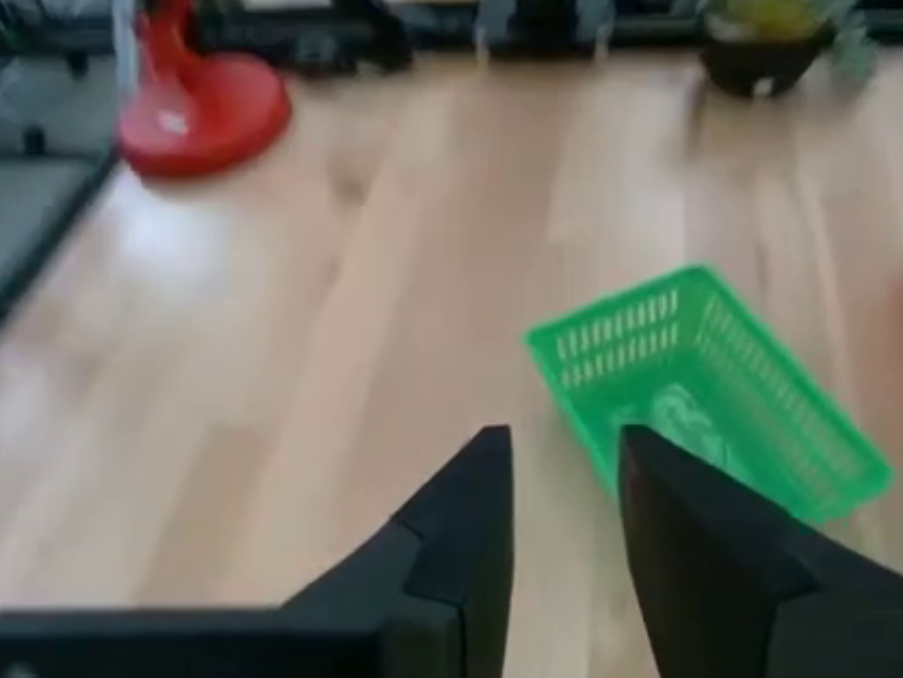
(1) Work out how far left or right the loose green basket seen at (711, 397) is from the claw. Give it in cm. Just the number. Count right as positive.
Solution: 10.7
(2) Report the distance the loose green basket seen at (711, 397) lies ahead of the fingertips along the gripper's heading. Give it in cm. Just the number.
Solution: 26.5
